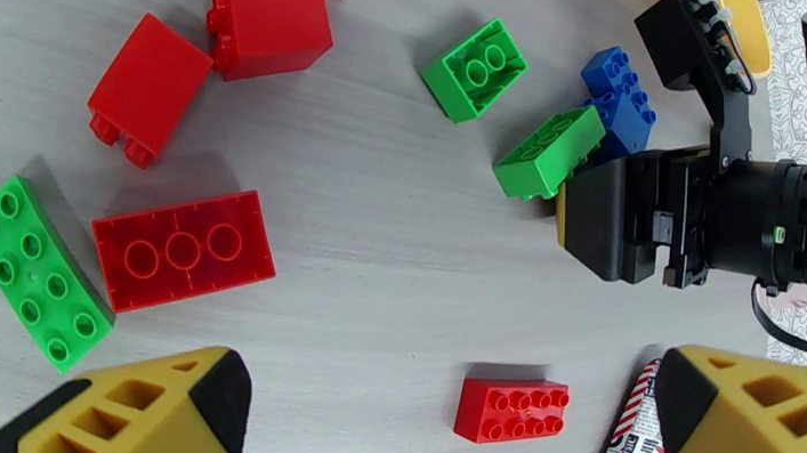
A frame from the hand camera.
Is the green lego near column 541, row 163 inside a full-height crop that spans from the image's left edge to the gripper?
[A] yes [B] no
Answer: [B]
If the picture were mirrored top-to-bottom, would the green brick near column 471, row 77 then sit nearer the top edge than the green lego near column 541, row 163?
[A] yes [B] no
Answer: [B]
